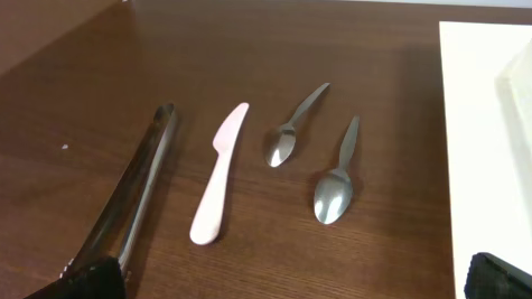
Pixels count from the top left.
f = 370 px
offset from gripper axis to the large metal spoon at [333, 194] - right by 2.7 centimetres; down by 8.0 centimetres
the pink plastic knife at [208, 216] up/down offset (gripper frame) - down by 9.7 centimetres
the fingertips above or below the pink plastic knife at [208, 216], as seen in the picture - below
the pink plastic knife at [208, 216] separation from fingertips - 19.4 centimetres
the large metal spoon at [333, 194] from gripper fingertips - 18.0 centimetres
